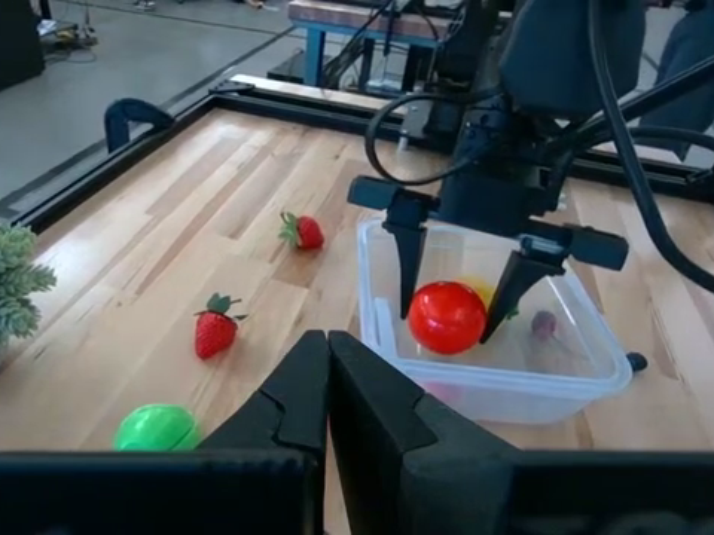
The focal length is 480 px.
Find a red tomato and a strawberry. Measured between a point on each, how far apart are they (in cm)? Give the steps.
Red tomato: at (446, 309), depth ≈ 34.9 cm
Strawberry: at (216, 329), depth ≈ 36.5 cm
Difference across the image ≈ 17.0 cm
Depth difference = 36.5 − 34.9 = 1.6 cm
Total distance = √(difference across the image² + depth difference²) = √(17.0² + 1.6²) = 17.1 cm
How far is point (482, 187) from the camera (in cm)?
31.4
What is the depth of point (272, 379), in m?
0.079
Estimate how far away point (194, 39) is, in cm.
442.7
